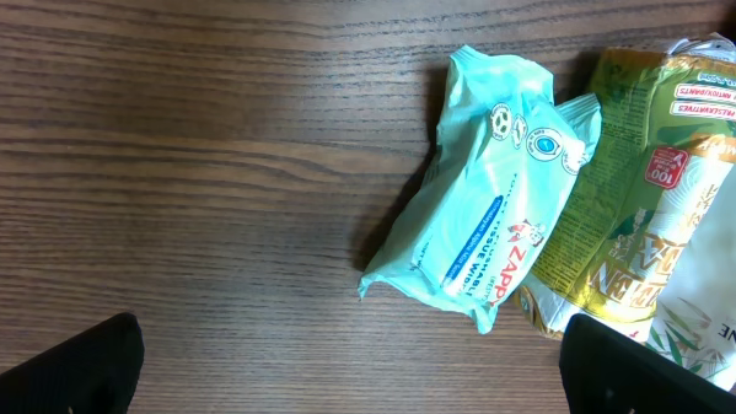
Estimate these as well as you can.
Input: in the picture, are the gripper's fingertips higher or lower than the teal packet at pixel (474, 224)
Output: lower
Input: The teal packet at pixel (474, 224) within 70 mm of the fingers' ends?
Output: no
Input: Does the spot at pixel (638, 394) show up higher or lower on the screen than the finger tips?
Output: lower
